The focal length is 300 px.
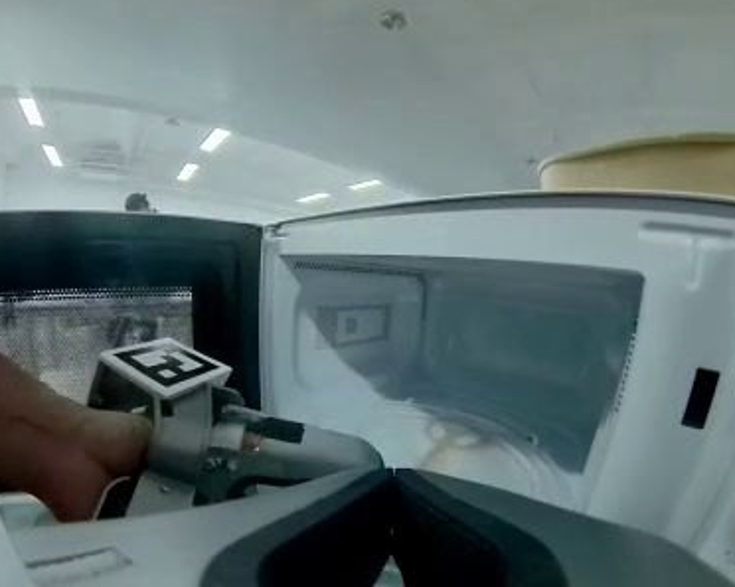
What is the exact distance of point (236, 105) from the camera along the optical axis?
2.522 m

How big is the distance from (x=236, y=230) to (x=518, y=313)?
355 mm

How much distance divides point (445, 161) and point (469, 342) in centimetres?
363.7

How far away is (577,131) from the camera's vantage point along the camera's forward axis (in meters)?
2.944

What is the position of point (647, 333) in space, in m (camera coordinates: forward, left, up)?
(0.097, -0.119, -0.014)

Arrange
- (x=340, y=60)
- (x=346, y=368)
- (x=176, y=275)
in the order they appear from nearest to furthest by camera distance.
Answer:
1. (x=176, y=275)
2. (x=346, y=368)
3. (x=340, y=60)

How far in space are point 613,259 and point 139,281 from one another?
1.132 ft

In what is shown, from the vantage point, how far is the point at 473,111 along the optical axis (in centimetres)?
302.7

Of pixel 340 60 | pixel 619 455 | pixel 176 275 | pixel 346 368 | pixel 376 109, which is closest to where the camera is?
pixel 619 455

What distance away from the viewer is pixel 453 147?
3.399 m

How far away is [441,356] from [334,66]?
3061mm

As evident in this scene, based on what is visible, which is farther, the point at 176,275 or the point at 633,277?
the point at 176,275

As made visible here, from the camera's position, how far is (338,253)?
234 millimetres

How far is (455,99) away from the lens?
2914 millimetres

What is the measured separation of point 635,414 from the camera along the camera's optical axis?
0.097 m

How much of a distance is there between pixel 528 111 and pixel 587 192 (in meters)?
3.865

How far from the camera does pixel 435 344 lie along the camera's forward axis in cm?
48.0

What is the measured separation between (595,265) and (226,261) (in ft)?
0.950

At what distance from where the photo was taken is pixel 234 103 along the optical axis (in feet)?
8.217

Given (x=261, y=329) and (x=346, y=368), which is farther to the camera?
(x=346, y=368)

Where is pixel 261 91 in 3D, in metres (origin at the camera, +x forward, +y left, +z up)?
(2.519, 0.996, 1.876)

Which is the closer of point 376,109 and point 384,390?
point 384,390

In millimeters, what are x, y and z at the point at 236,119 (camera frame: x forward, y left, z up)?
(2600, 1250, 1654)
